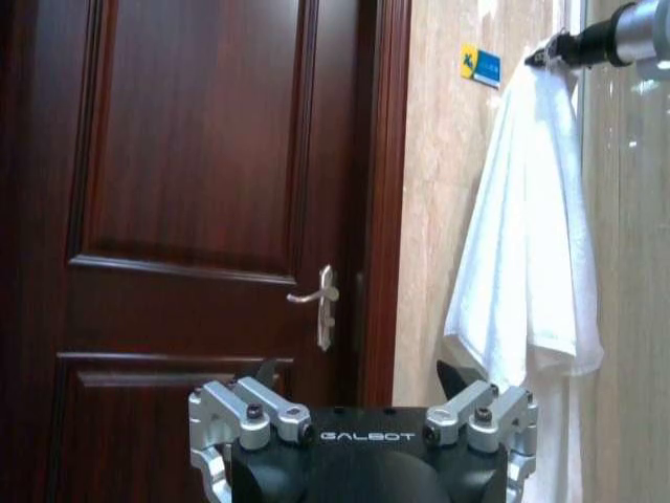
Pixel column 397, row 366 — depth? Answer: 74.3 centimeters
How far away from the viewer does pixel column 646, row 350 sit? Answer: 73.4 centimeters
In this picture, how far from the camera is pixel column 515, row 228? Answer: 62.1 centimeters
Please compare pixel column 526, row 73 and pixel column 328, row 395 and say which is nearer to the camera. Answer: pixel column 526, row 73
